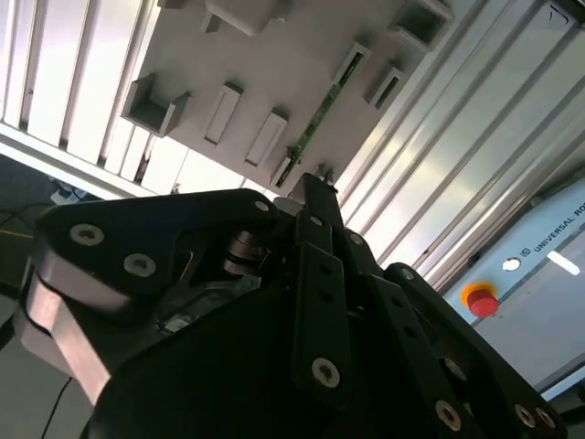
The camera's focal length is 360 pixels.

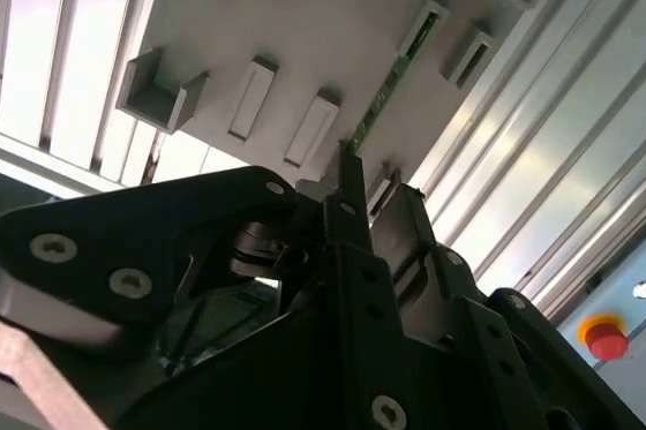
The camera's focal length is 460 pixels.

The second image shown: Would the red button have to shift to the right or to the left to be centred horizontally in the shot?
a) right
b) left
b
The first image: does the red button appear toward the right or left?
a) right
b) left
a
